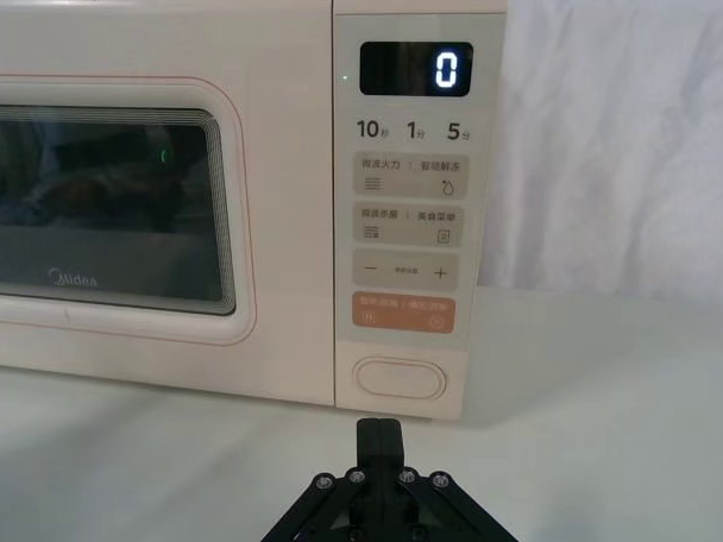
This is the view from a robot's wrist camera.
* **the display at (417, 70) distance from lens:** 22.0 cm
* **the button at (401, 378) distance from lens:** 29.0 cm
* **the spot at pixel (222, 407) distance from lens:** 32.2 cm
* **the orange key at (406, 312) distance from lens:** 27.1 cm
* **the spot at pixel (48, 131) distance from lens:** 26.5 cm
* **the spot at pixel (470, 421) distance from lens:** 31.7 cm
